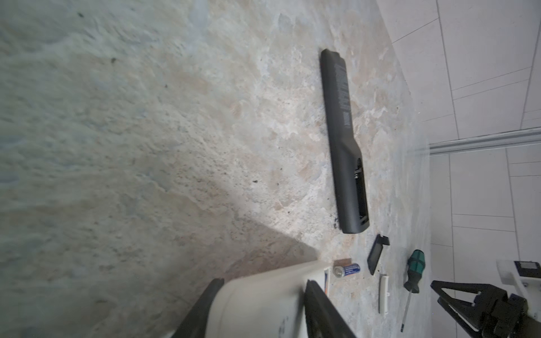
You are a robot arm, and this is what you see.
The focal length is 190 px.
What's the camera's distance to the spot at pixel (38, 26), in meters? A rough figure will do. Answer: Maybe 0.07 m.
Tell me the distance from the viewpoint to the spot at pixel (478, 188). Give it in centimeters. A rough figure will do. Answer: Estimated at 59 cm.
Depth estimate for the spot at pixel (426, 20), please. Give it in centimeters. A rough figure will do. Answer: 38 cm, roughly.
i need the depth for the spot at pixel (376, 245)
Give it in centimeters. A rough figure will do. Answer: It's 27 cm away.
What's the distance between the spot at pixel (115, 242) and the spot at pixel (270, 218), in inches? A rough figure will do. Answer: The distance is about 3 in.
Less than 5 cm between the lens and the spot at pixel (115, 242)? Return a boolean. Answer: False
